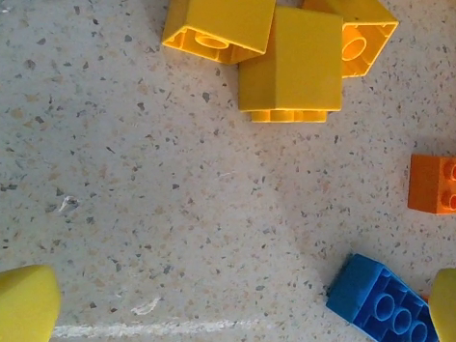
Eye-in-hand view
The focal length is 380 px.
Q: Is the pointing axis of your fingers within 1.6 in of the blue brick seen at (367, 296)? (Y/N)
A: N
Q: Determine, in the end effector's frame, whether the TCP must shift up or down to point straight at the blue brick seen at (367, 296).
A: Move down.
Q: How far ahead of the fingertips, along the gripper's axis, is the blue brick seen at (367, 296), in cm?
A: Around 6.4 cm to go.
